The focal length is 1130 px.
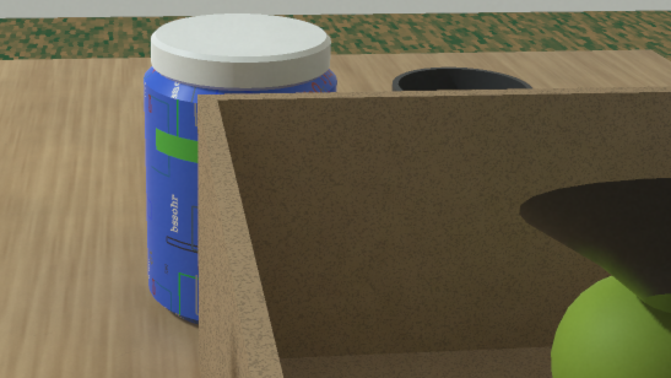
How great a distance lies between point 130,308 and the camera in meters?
0.527

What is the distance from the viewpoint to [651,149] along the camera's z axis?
478 millimetres

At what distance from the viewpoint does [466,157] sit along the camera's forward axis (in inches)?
18.31

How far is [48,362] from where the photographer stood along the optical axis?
18.87 inches

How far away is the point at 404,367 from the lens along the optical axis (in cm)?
48.4

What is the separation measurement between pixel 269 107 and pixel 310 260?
7.0 centimetres

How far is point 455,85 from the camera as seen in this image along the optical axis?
1.970ft

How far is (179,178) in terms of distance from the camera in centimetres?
48.6

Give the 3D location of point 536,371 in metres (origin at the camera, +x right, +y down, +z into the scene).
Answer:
(0.085, 0.077, 0.487)

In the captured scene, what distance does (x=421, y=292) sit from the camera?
48.6 centimetres

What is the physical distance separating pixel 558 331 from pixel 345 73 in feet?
1.658

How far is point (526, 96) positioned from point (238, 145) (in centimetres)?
11.8

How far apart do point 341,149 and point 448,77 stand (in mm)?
161

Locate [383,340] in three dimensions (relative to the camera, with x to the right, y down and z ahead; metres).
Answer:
(0.021, 0.065, 0.492)

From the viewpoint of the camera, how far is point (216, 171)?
36.7cm

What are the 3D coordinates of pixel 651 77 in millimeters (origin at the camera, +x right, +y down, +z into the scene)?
(253, -89, 922)
